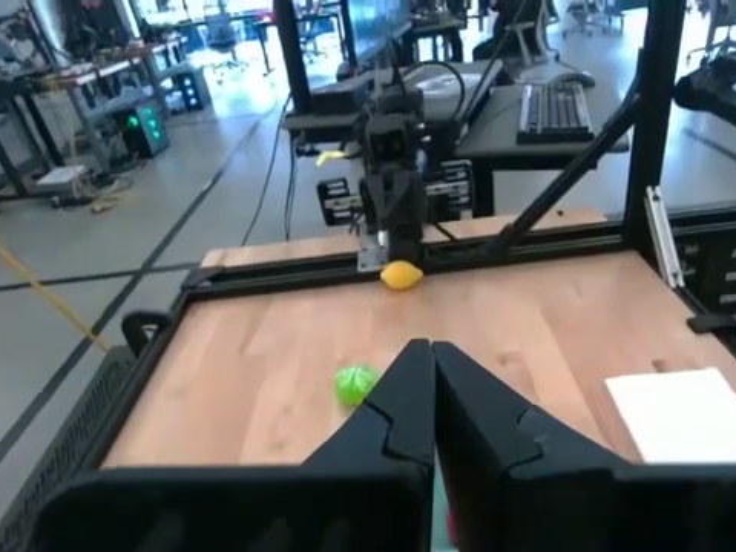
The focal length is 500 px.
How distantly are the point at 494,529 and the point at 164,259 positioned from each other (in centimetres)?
295.8

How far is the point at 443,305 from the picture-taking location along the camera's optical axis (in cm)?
70.0

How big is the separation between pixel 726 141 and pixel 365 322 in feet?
11.415

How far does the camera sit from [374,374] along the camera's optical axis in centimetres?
55.5

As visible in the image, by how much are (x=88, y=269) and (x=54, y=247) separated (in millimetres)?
522

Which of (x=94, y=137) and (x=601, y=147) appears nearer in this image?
(x=601, y=147)

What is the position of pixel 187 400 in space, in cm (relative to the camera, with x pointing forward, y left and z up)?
(61.1, 21.9, -15.2)

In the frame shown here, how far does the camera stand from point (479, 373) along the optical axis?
0.087 m

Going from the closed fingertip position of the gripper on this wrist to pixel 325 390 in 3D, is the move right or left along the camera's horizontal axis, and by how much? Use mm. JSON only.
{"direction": "left", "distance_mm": 64}

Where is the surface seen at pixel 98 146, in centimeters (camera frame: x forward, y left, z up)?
(395.3, 209.5, 101.0)

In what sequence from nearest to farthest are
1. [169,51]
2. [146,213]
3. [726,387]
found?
[726,387]
[146,213]
[169,51]

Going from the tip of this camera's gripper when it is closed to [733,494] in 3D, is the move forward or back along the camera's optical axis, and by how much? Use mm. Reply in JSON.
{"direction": "back", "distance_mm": 75}

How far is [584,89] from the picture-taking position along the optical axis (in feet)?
4.187

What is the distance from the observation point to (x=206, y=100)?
18.068 ft

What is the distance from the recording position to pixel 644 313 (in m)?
0.619

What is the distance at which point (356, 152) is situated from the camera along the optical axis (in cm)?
60.8

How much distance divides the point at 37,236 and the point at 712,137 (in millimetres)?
4552

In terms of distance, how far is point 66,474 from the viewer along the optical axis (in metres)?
0.539

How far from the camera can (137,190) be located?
12.655 ft

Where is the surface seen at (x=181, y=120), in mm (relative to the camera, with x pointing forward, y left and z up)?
(5350, 1969, 1649)

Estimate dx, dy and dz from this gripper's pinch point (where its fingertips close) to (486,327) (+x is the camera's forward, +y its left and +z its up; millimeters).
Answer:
(537, -141, -47)

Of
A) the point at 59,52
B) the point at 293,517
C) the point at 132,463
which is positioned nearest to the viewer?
the point at 293,517

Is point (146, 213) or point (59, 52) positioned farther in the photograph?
point (59, 52)

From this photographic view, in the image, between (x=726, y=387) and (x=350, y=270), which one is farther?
(x=350, y=270)

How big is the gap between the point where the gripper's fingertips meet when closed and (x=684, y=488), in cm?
7.5

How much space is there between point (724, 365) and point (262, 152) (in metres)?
4.104

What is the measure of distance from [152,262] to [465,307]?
2.492 m
